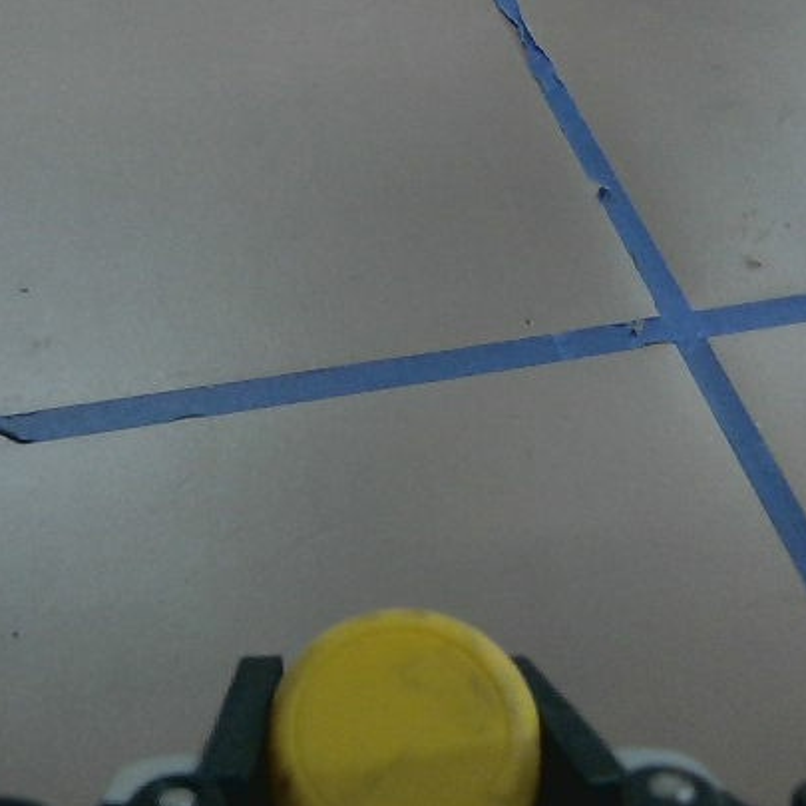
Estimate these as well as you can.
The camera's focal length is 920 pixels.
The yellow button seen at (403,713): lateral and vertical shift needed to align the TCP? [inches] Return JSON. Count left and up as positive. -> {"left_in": 0.0, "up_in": 0.6}
